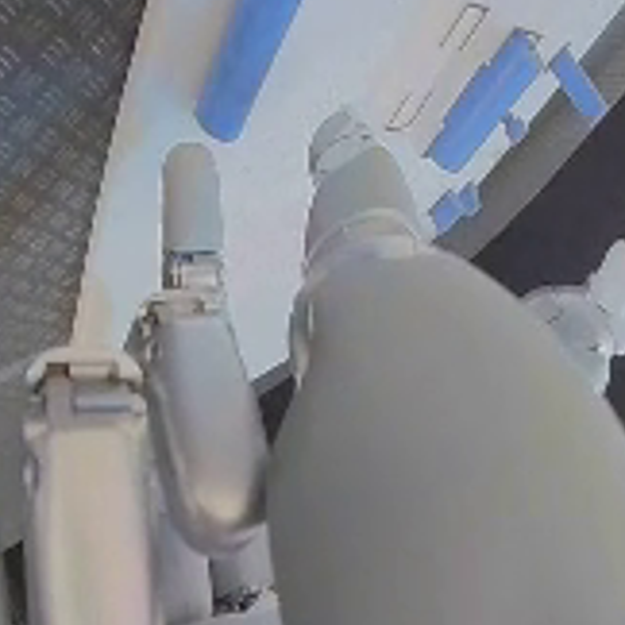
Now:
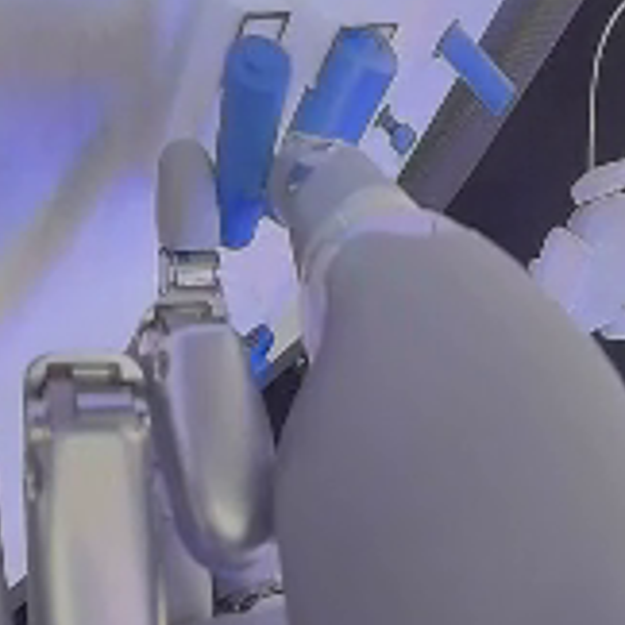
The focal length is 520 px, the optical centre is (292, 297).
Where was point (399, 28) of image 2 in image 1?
[527, 38]
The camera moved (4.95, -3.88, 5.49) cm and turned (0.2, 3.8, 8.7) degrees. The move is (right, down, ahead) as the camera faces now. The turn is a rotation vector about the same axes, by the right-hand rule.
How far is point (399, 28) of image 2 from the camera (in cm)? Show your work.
Same point in image 1: (527, 38)
Lens distortion: too large to triangulate
Depth ≈ 21.8 cm
